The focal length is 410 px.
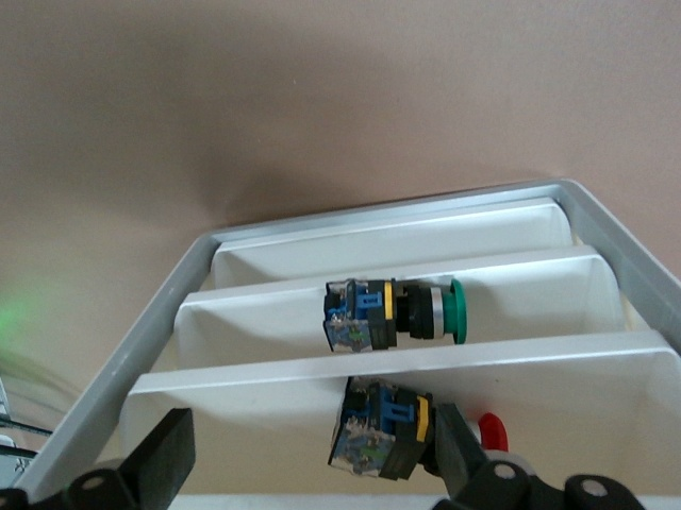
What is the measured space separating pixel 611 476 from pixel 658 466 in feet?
0.110

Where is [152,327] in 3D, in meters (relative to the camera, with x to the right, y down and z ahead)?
(-0.114, 0.041, 0.245)

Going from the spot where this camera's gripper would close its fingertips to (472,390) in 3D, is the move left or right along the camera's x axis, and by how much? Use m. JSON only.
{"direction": "right", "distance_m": 0.070}

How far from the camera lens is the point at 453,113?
26.8cm

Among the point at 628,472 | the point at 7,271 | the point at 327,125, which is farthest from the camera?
the point at 7,271

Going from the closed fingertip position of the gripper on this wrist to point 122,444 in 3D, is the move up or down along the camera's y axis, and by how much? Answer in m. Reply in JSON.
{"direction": "down", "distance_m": 0.029}

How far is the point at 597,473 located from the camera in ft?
0.694

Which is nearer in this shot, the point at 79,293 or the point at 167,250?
the point at 167,250

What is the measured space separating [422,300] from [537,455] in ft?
0.323

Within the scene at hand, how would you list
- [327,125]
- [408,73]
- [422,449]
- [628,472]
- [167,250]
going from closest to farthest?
[422,449], [628,472], [408,73], [327,125], [167,250]

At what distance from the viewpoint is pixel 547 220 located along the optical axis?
278 mm

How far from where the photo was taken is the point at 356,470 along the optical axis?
19.4 centimetres

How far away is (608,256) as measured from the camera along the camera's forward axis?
0.219m

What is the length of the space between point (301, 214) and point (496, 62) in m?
0.169

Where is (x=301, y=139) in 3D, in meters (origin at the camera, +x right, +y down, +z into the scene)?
(-0.030, -0.085, 0.290)

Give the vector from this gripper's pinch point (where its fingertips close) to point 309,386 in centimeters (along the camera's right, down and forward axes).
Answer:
(-0.6, -0.1, 3.5)

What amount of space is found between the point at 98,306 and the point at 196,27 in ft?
0.947

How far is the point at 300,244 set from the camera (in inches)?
12.30

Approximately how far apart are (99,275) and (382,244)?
271 millimetres

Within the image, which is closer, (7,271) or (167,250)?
(167,250)

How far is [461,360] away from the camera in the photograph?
0.183 m

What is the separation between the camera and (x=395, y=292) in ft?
0.746

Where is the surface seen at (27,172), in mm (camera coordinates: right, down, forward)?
(-255, -70, 329)

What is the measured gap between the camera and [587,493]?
93 millimetres

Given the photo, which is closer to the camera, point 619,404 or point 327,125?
point 619,404

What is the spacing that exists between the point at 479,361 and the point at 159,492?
0.131 metres

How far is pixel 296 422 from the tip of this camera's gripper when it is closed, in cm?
5.8
